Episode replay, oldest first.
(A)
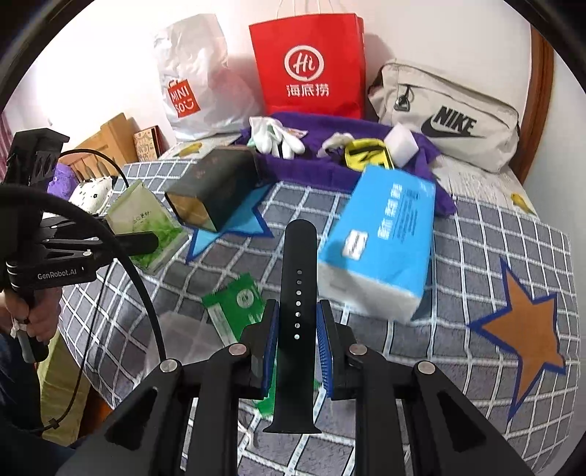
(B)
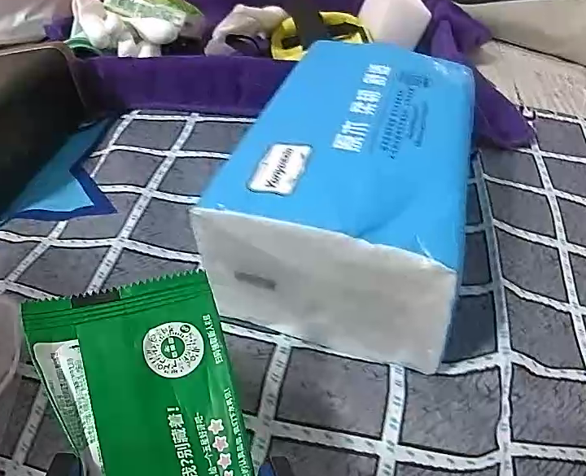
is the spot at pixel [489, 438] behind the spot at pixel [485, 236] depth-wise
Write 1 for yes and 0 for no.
0

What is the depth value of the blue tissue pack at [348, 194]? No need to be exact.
Approximately 6 inches.

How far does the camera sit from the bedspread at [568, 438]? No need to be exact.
Approximately 6 inches.

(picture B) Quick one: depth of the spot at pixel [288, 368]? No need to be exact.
Approximately 7 inches.

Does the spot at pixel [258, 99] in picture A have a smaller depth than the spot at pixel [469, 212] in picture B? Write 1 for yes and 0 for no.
0

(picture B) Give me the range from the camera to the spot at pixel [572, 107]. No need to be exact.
Approximately 13 inches.

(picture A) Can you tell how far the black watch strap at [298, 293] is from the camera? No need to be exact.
Approximately 5 inches.

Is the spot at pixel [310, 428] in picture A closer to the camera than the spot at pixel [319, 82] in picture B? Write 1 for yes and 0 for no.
1

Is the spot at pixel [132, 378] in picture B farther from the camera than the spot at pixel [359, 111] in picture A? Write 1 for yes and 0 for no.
0

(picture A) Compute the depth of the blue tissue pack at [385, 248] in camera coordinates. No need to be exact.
Approximately 6 inches.

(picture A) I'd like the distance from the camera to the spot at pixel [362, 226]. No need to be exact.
Approximately 7 inches.

